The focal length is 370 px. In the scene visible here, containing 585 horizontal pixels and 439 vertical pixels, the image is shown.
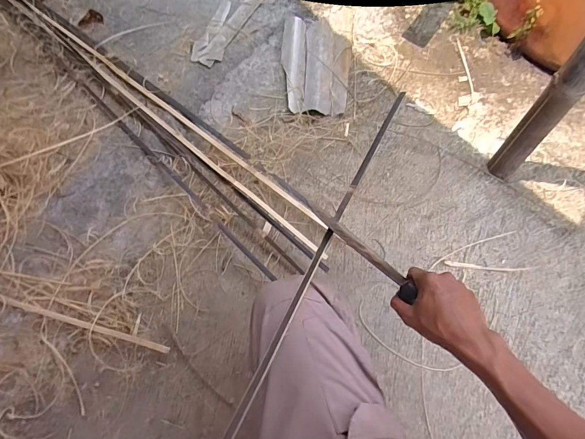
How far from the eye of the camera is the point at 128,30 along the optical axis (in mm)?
1017

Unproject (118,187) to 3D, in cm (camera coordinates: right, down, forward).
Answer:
(-38.9, -7.2, 82.5)

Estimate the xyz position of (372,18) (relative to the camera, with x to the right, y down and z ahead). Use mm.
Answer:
(236, -588, 1070)

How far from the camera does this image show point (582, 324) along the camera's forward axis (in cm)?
74.3

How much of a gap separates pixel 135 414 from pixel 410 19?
3.989 ft

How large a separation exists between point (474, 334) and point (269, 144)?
2.121 ft

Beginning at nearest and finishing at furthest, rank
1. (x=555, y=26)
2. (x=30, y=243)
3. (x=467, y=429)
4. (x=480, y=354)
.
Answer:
(x=480, y=354) < (x=467, y=429) < (x=30, y=243) < (x=555, y=26)

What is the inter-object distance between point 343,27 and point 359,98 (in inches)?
8.85

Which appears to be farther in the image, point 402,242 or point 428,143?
point 428,143

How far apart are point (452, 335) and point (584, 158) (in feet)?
2.530

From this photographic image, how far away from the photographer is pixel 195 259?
803 millimetres

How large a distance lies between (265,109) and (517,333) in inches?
30.15

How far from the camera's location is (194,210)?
85.2 centimetres

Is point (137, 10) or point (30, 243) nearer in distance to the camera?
point (30, 243)

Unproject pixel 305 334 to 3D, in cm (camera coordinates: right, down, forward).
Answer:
(1.6, 14.7, 47.3)

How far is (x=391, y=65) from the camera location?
3.370 ft

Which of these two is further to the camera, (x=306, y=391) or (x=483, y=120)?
(x=483, y=120)

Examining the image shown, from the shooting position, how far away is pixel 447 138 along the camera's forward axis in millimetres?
929

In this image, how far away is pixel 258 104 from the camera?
3.138ft

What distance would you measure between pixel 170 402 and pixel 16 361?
308mm

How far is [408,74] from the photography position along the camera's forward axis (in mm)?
1014

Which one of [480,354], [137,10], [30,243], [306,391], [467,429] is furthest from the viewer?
[137,10]

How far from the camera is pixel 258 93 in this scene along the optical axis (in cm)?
96.1
